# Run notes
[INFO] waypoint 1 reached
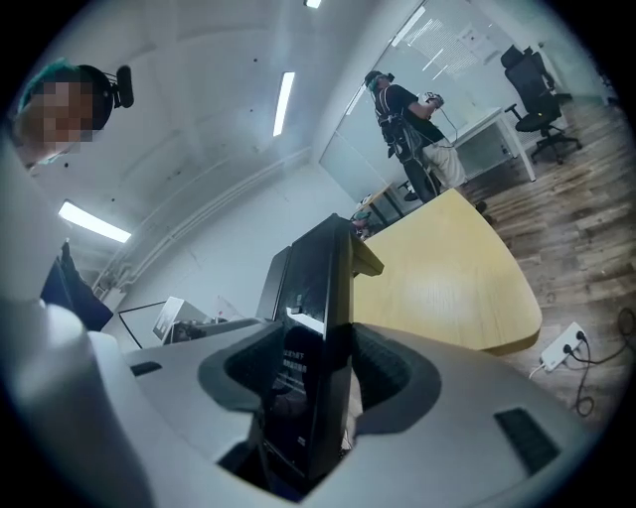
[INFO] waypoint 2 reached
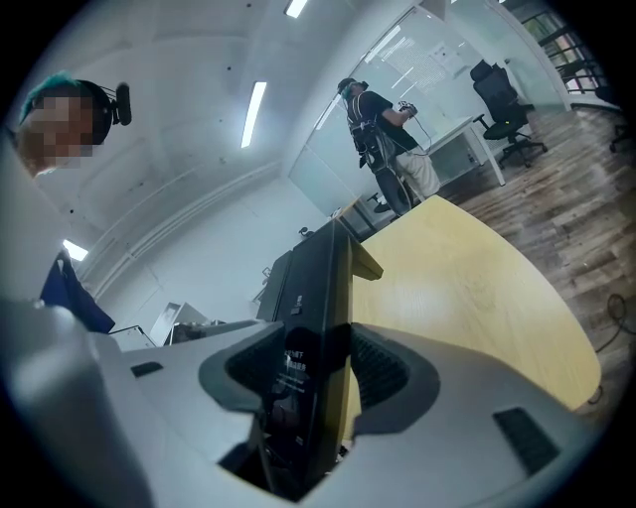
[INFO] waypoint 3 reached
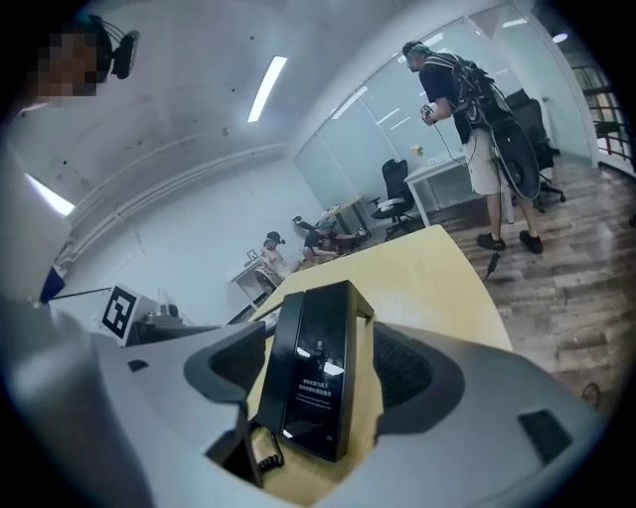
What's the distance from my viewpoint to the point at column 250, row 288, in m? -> 2.74 m.
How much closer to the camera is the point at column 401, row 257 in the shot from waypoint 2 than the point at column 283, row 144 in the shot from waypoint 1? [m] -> 2.76 m.
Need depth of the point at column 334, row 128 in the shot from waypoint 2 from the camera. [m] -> 2.37 m.
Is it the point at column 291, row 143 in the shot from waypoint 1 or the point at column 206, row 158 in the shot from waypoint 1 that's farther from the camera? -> The point at column 291, row 143 in the shot from waypoint 1.
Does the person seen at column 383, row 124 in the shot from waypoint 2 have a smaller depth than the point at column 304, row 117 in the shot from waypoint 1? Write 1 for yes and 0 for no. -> 1
